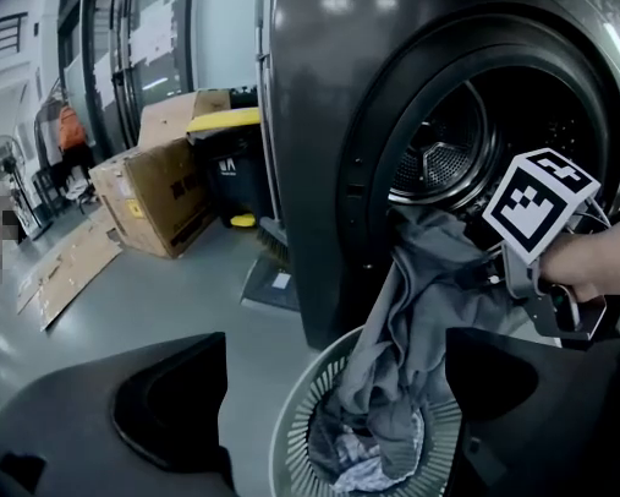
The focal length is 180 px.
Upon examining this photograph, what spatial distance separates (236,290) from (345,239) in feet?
1.904

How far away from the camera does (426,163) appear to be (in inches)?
20.67

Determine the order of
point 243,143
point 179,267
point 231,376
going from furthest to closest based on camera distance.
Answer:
1. point 179,267
2. point 243,143
3. point 231,376

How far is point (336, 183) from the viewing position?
175mm

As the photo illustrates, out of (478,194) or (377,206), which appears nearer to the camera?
(377,206)

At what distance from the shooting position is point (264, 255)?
2.302 feet

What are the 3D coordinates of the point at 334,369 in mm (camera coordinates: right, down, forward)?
(39, 217, 297)

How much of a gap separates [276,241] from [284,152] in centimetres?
48.1

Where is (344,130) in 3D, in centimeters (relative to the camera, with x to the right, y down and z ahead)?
(2.7, -10.2, 14.1)

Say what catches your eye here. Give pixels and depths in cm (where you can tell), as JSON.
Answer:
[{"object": "machine", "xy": [319, 115], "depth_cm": 13.8}, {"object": "basket", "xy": [294, 420]}]

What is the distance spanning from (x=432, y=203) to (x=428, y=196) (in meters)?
0.031

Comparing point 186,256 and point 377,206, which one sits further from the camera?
point 186,256

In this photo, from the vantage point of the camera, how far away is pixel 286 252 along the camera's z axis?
0.638m

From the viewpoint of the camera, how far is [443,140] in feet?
1.504

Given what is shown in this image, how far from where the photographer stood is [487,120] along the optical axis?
0.356 meters

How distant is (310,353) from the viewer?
1.640 ft

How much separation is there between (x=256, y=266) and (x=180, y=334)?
1.179 ft

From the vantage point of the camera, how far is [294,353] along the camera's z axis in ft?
1.647
